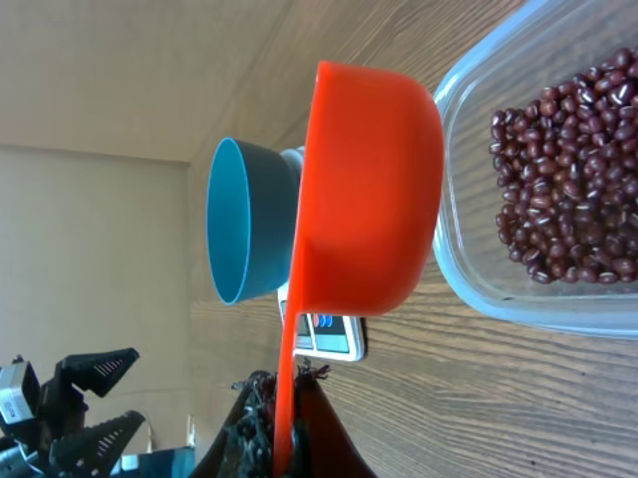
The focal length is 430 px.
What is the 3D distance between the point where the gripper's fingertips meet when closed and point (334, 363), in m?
0.361

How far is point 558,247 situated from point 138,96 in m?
0.762

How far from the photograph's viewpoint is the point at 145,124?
34.52 inches

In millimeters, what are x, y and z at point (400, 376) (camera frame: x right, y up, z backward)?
(65, -110, -349)

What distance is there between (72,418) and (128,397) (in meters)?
0.701

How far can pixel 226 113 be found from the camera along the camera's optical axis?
809 mm

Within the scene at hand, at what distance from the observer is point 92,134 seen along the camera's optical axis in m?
0.911

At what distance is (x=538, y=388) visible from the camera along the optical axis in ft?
0.792

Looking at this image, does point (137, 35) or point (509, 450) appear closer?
point (509, 450)

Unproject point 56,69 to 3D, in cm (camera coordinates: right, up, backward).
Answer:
(-42.0, 27.2, -66.0)

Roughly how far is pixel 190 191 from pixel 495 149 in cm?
102.2

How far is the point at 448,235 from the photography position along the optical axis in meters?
0.203

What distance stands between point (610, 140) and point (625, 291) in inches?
2.41

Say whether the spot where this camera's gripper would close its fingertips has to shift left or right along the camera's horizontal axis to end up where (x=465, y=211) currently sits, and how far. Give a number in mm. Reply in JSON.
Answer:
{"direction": "right", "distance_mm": 75}

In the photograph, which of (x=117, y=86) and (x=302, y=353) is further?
(x=117, y=86)

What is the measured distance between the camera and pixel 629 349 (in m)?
0.202

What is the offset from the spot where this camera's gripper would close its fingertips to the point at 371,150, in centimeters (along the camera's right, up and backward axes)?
(1.8, 5.4, -0.3)

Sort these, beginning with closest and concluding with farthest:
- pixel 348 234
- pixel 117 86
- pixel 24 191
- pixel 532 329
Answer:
pixel 348 234 → pixel 532 329 → pixel 117 86 → pixel 24 191

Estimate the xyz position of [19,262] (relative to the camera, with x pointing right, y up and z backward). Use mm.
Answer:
(-706, -55, -969)

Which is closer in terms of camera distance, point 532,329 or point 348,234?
point 348,234

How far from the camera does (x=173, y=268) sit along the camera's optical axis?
3.760 feet

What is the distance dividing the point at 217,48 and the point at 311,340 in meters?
0.458

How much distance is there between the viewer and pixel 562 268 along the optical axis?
7.52 inches

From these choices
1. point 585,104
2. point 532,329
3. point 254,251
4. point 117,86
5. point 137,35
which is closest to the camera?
point 585,104

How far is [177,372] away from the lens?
114.2cm

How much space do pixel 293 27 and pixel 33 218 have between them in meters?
0.813

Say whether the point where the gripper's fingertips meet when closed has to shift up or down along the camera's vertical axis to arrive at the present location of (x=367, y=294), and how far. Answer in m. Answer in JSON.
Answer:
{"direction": "up", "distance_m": 0.021}
